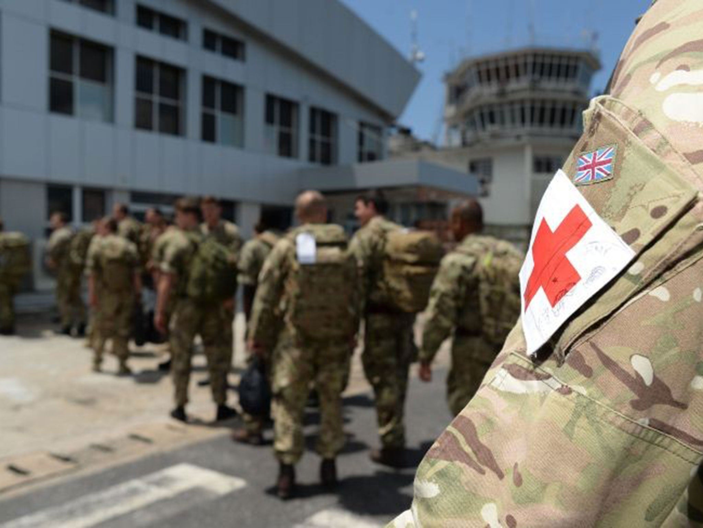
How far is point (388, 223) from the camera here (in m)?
4.58

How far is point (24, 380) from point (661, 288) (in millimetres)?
7101

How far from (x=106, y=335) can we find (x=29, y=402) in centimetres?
131

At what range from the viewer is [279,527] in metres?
3.21

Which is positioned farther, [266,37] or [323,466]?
[266,37]

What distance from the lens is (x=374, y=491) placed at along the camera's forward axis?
3764 millimetres

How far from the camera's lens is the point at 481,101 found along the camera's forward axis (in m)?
40.8

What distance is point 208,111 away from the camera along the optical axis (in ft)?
51.9

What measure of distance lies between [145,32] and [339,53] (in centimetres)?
775

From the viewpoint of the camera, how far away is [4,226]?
11.4m

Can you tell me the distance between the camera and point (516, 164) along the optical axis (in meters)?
36.8

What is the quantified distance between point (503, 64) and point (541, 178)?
423 inches

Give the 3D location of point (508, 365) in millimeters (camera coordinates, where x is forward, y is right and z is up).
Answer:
(756, 211, -135)

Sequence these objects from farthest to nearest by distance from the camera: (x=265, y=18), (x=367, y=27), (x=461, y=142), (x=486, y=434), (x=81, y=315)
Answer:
(x=461, y=142) > (x=367, y=27) > (x=265, y=18) > (x=81, y=315) > (x=486, y=434)

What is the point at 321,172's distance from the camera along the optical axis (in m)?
18.5

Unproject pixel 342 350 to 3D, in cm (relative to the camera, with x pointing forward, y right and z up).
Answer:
(387, -6, -59)

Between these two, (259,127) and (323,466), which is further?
(259,127)

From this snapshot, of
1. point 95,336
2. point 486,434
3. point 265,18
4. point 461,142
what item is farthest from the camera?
point 461,142

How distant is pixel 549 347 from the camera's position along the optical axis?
27.8 inches

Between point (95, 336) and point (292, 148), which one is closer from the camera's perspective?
point (95, 336)

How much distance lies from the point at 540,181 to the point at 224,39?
24.4 meters

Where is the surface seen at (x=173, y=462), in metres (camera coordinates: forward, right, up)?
(4.06, -1.27, -1.42)

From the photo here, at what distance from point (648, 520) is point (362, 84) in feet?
70.5
